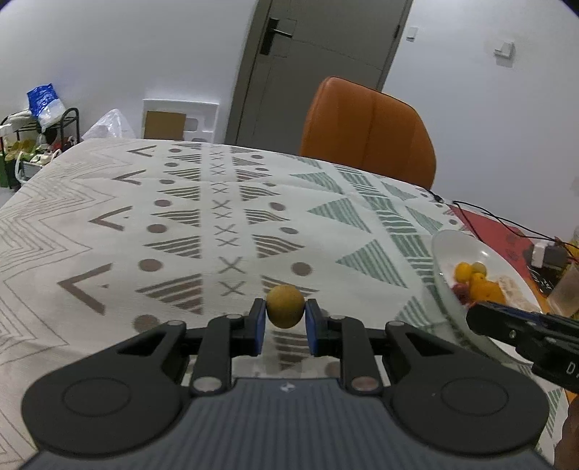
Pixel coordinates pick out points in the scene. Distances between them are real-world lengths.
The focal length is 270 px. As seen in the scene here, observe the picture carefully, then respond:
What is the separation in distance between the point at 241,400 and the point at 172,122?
5.259 feet

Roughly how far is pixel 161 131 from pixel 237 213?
1411 mm

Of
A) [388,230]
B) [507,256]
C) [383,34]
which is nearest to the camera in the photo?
[388,230]

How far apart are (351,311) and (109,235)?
21.5 centimetres

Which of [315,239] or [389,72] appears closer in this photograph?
[315,239]

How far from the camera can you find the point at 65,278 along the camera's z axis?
14.9 centimetres

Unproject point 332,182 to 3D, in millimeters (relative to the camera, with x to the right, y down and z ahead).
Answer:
(66, -87, 384)

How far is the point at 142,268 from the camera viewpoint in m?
0.179

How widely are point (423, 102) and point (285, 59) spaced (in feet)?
2.601

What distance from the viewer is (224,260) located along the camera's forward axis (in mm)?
208

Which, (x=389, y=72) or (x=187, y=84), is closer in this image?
(x=187, y=84)

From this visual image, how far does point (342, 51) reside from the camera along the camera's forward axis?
50.03 inches

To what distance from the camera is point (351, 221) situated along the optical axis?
0.314 metres

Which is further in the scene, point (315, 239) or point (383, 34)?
point (383, 34)

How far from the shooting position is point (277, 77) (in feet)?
4.366

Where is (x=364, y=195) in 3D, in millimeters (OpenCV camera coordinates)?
(115, -69, 381)

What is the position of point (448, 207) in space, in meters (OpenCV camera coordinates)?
(0.310, -0.066, 0.448)

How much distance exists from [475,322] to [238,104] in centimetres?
157.1

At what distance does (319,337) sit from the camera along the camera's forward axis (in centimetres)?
9.6

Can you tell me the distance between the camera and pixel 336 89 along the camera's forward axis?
1.978ft

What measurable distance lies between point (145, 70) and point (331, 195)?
1.466 m

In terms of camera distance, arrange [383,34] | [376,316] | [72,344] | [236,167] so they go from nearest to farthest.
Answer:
1. [72,344]
2. [376,316]
3. [236,167]
4. [383,34]

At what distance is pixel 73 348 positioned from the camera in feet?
0.389
